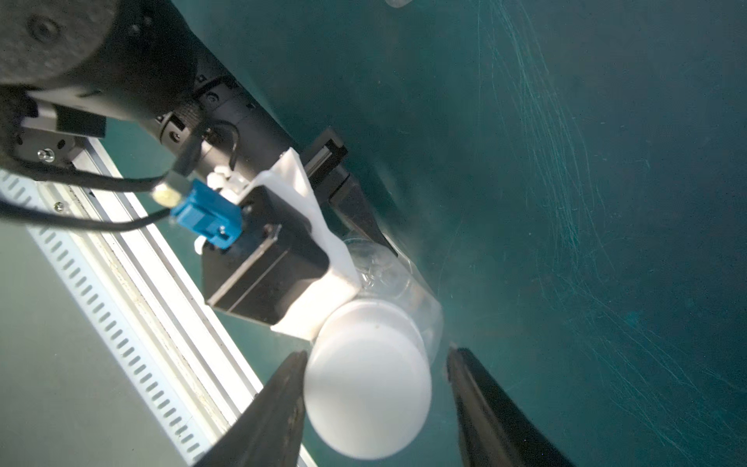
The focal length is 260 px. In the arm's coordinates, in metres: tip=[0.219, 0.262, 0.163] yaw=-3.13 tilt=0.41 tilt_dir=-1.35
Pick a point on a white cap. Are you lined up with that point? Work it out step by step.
White cap: pixel (367, 385)
Where the gripper would land: (375, 368)
Gap right in the image ~ -0.002 m
Gap up in the image ~ 0.004 m
Image right, in the arm's axes = (cos(yaw), sin(yaw)) = (cos(-3.13), sin(-3.13)) = (-1.000, -0.012)
Image up, in the arm's axes = (-sin(yaw), cos(yaw)) = (0.012, -1.000)
Move = gap right * image right + gap up * image up = -0.002 * (-1.000, -0.012) + 0.004 * (0.012, -1.000) = (0.002, -0.004) m
Goal = tip + move = (0.219, 0.262) + (0.002, -0.004) = (0.221, 0.258) m
Distance to move = sqrt(0.002**2 + (-0.004)**2) = 0.004 m
Lined up (within 0.02 m)? 0.004 < 0.02, so yes
